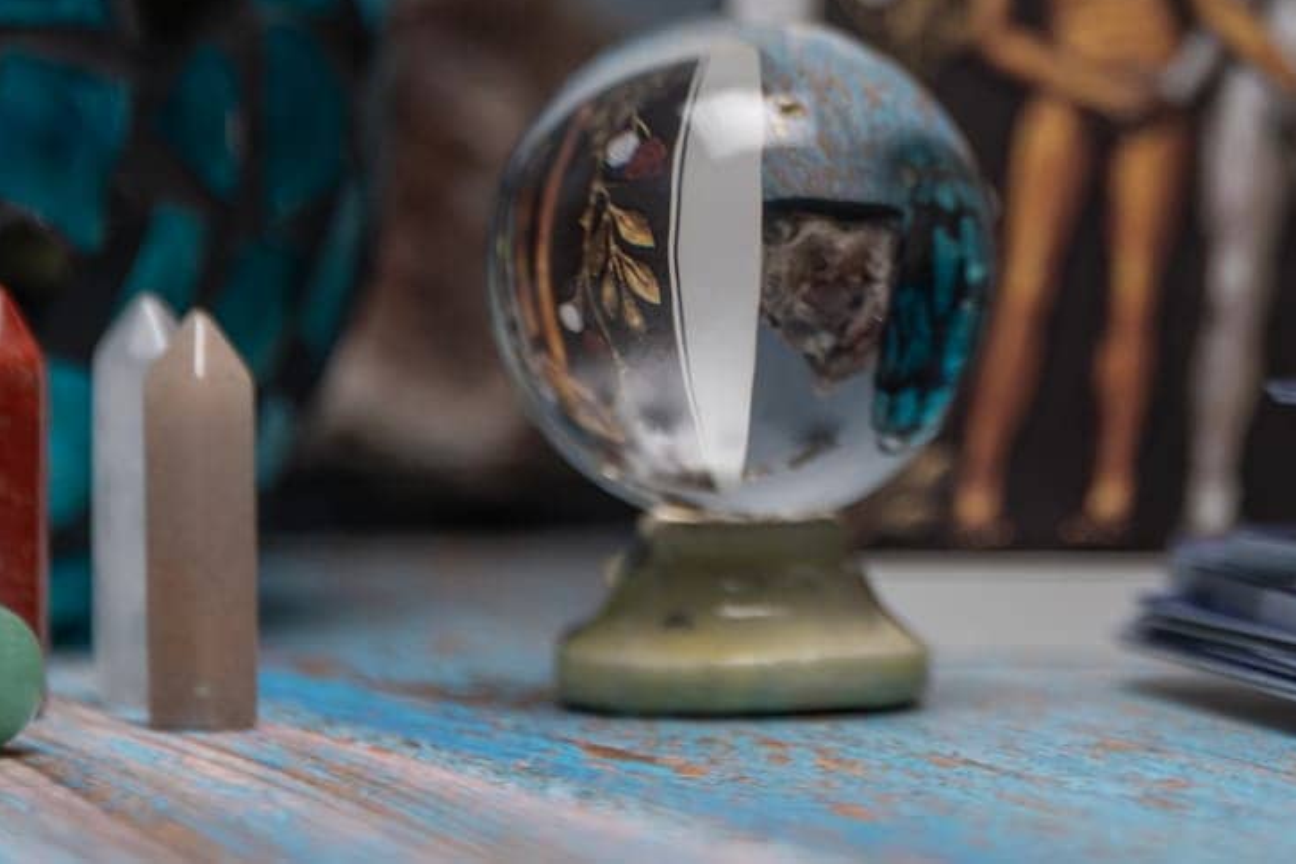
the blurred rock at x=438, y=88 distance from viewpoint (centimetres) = 48
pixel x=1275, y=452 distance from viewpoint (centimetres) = 41
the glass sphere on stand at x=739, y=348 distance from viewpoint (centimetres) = 34
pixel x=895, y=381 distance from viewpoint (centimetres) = 35
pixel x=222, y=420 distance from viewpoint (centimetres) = 34
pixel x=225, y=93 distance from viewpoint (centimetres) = 39
